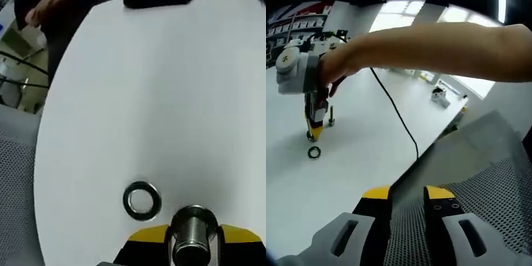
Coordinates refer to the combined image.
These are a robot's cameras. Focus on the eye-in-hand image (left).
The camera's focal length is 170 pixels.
<question>distance from the threaded metal cylinder @ [192, 243] to the spot at [118, 63] (mm)?</question>
<answer>approximately 192 mm</answer>
<question>Guess how far the washer @ [141, 200] is from the lens. Answer in mm.</question>
<answer>approximately 140 mm</answer>
<question>Who's closer to the camera, the white table @ [256, 105] or the spot at [94, 217]?</question>
<answer>the white table @ [256, 105]</answer>
<question>Say the depth of the threaded metal cylinder @ [192, 243]. Answer in mm.</question>
<answer>approximately 63 mm</answer>
<question>Looking at this photo, what's the depth of the spot at [64, 64] (mm)?</question>
<answer>approximately 238 mm</answer>
<question>Estimate the camera's range to the spot at [156, 160]. Answer in mm.</question>
<answer>approximately 145 mm</answer>
<question>Tell me whether the spot at [254, 131] is closer to the camera than the spot at [118, 63]. Answer yes or no.</question>
<answer>yes</answer>
